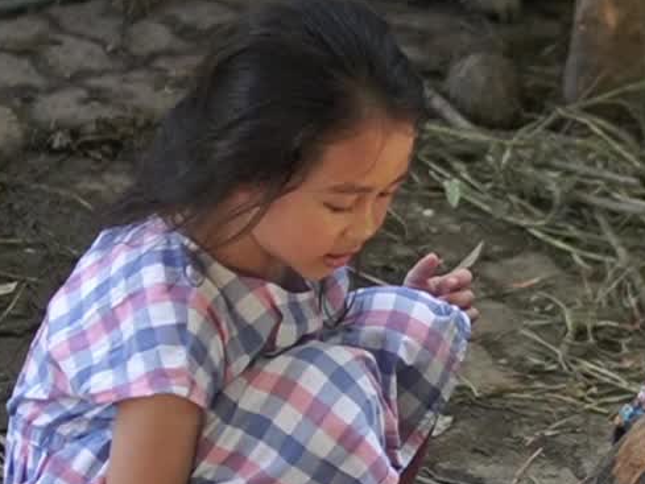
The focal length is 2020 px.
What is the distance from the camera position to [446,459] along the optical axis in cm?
377

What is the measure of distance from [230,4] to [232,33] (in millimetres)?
3248

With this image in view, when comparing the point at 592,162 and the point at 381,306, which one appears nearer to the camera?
the point at 381,306

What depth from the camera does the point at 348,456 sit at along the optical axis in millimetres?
2765

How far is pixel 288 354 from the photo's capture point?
9.20ft

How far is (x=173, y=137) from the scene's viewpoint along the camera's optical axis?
8.99ft

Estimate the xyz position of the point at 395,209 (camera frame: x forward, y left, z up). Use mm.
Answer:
(4756, -171, 78)

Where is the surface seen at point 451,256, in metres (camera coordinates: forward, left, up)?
(4.58, -0.29, -0.03)

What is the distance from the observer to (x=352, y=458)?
2.77 metres

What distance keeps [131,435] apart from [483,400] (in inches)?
57.9

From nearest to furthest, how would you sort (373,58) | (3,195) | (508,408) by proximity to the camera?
1. (373,58)
2. (508,408)
3. (3,195)

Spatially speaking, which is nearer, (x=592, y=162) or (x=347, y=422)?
(x=347, y=422)

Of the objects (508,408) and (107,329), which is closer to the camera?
(107,329)

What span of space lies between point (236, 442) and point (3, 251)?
72.3 inches

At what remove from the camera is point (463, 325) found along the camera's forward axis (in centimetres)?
309

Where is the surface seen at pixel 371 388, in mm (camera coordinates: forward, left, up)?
(2847, -69, -207)

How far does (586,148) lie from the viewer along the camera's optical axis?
16.7 feet

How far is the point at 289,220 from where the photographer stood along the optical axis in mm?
2655

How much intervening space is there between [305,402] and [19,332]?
150 cm

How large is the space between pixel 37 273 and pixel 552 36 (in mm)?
2125

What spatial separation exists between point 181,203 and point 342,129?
243mm

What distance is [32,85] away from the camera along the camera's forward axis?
5293 mm

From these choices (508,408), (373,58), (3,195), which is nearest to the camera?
(373,58)
